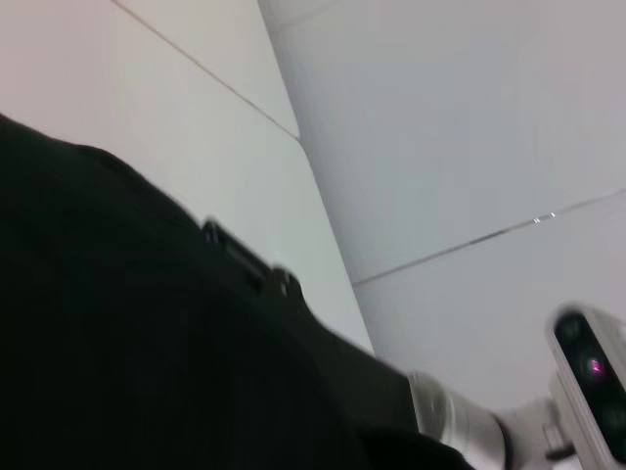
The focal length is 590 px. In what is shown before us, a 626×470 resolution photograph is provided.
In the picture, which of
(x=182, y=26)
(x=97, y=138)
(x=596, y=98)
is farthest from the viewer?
(x=596, y=98)

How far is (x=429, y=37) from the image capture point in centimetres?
69.7

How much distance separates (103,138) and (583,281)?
532mm

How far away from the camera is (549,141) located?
0.660 m

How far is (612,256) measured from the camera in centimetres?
64.3

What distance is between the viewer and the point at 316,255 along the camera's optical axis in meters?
0.634

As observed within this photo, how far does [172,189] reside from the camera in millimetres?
383

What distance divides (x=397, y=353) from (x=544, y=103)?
0.329 m

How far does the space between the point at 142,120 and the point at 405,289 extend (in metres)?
0.420

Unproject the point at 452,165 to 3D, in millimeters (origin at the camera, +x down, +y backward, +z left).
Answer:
(-83, -691, -169)

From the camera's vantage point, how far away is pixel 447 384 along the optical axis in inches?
27.40

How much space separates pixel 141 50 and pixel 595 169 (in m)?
0.487

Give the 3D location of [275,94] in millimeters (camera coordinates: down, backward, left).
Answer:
(-170, -705, 37)

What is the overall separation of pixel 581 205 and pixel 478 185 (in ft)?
0.356

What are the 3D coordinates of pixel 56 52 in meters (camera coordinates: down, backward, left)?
(-0.098, -0.317, 0.132)

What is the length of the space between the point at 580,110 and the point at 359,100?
245mm

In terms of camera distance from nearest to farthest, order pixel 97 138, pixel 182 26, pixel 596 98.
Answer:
pixel 97 138, pixel 182 26, pixel 596 98

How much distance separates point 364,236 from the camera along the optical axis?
72.3cm

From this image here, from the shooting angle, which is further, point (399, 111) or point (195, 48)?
point (399, 111)

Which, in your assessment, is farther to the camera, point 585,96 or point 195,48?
point 585,96

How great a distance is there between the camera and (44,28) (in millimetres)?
315

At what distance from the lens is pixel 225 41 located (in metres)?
0.602

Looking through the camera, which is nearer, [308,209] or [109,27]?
[109,27]
